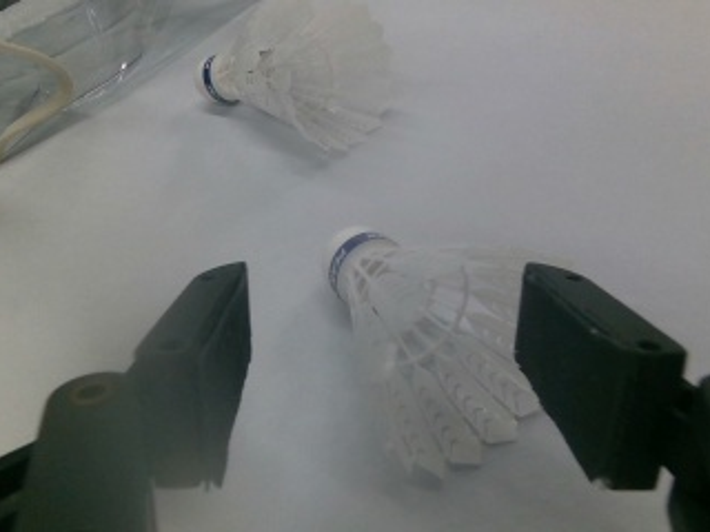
From the viewpoint, pixel (376, 209) is farther than pixel (582, 256) by approximately 3.0 cm.
Pixel (9, 326) is farther from the camera than pixel (560, 278) by 9.8 cm.
Between pixel (340, 176) and pixel (183, 309), the one that comes first in depth is pixel (183, 309).
Pixel (606, 357) lies at roughly 7.2 cm from the camera.
